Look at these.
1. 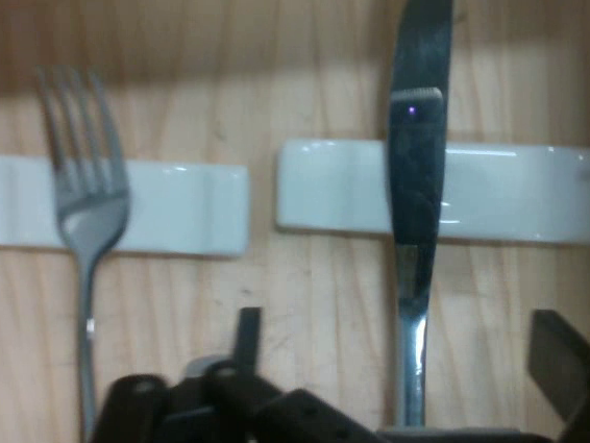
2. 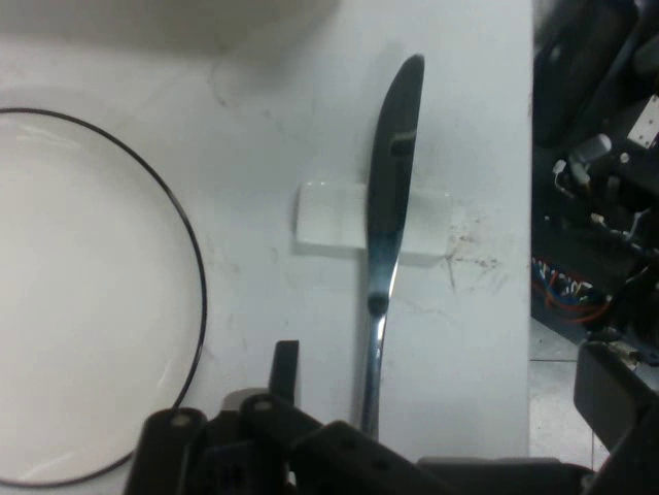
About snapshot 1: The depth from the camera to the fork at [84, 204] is 9.9 inches.
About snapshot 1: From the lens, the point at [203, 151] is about 9.8 inches away.
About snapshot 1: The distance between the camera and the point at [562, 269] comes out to 9.6 inches.
